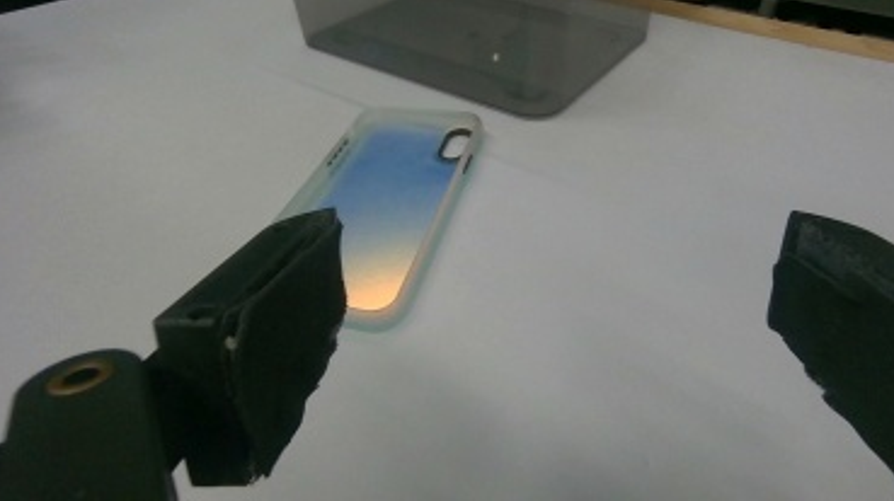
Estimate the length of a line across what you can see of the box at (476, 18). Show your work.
Physical size ≈ 25.3 cm
Edges: (299, 18), (648, 18)
Apparent size = 648 − 299 = 349 px
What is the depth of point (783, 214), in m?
0.248
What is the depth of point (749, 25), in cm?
47.5
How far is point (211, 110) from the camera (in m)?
0.333
